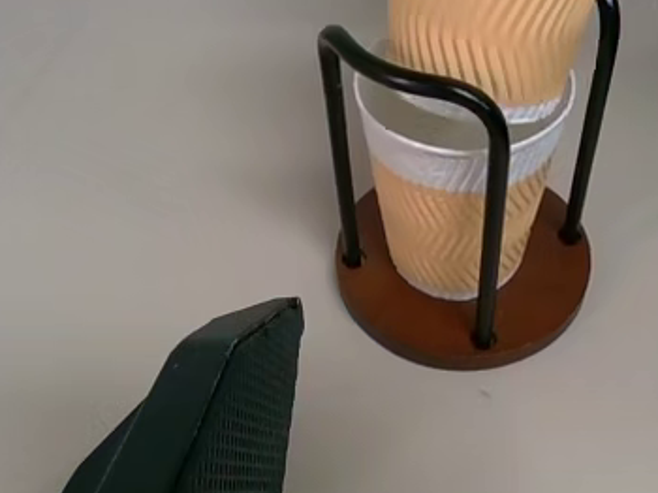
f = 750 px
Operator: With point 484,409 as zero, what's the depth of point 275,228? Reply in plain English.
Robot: 2 in more distance.
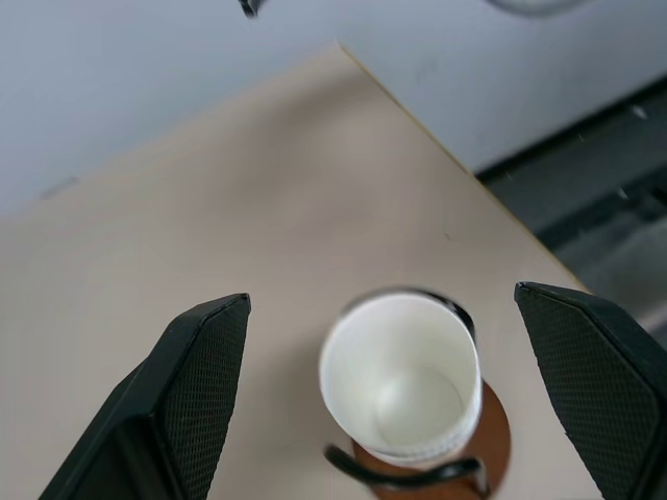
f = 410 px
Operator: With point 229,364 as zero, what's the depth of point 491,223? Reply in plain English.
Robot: 10 in more distance.
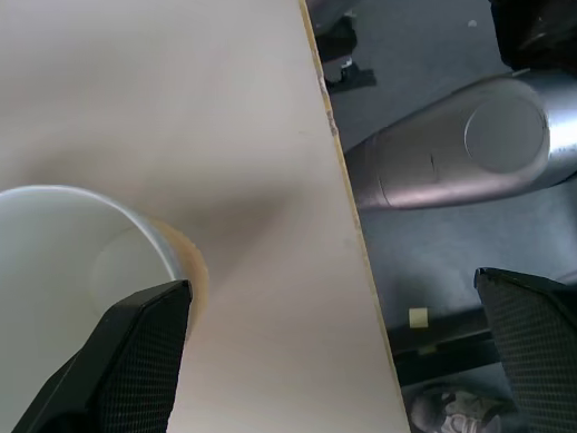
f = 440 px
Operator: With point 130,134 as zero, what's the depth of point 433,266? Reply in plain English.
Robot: 29 in more distance.
